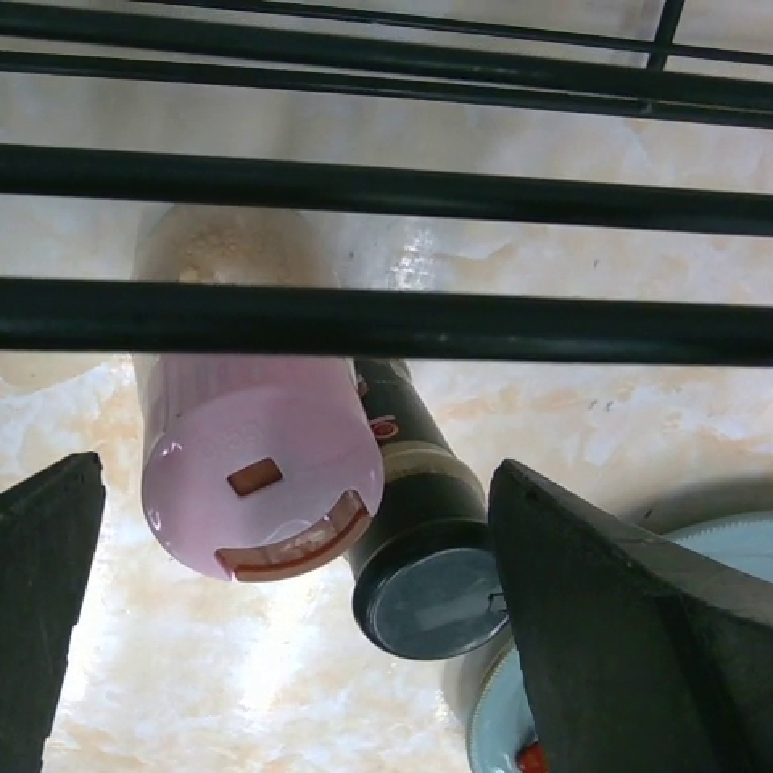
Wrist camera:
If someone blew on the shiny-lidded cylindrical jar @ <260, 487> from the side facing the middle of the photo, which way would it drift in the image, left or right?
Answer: left
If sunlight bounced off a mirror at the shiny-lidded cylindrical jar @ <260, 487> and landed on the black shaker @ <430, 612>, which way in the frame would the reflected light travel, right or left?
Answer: right
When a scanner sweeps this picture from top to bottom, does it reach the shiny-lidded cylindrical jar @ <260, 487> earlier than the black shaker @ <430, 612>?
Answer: yes
